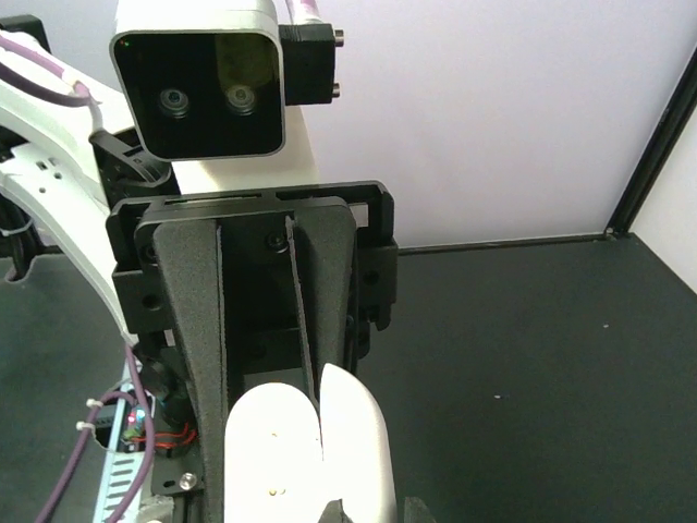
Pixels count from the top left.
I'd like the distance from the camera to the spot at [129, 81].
~4.9 inches.

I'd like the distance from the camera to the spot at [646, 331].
~25.8 inches.

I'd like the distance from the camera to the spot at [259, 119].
~5.5 inches.

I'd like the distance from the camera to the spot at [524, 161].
~30.1 inches.

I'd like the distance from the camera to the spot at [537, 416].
~21.4 inches.

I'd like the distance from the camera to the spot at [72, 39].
~22.6 inches.

